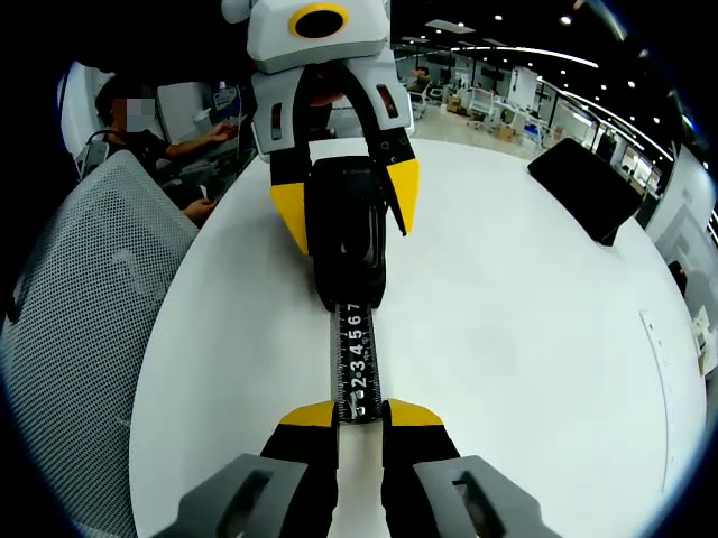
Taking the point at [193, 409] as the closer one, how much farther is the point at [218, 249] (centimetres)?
about 9.8 centimeters
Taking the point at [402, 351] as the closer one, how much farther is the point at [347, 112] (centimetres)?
about 65.4 centimeters
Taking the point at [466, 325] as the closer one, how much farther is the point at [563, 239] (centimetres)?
about 7.2 centimeters
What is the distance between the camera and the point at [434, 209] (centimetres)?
about 24.8 centimeters
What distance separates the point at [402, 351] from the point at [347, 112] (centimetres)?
about 100.9 centimeters
